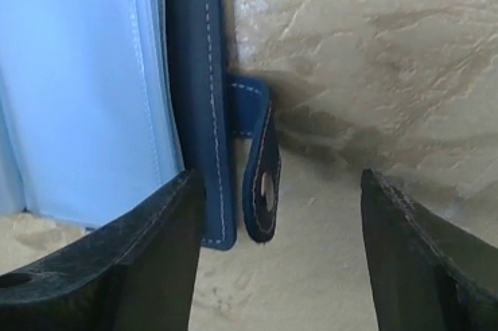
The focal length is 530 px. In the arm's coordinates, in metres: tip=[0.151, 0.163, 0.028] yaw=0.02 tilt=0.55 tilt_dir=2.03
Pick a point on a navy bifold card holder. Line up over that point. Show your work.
Navy bifold card holder: pixel (42, 74)
Where the gripper would land: (280, 183)
Offset right in the image ≈ -0.079 m
Offset up in the image ≈ 0.025 m
Image right, in the arm's axes = (cos(yaw), sin(yaw)) = (cos(0.02), sin(0.02)) = (1.000, 0.020)
Image up, in the arm's axes = (-sin(yaw), cos(yaw)) = (-0.020, 1.000)
Move = offset right · image right + offset up · image up = -0.079 · (1.000, 0.020) + 0.025 · (-0.020, 1.000) = (-0.080, 0.023) m
Target = tip + move = (0.151, 0.163) + (-0.080, 0.023) = (0.071, 0.186) m
Length of the move = √((-0.080)² + 0.023²) = 0.083 m
Lined up to begin with (within 0.02 m)? 0.083 ≥ 0.02, so no
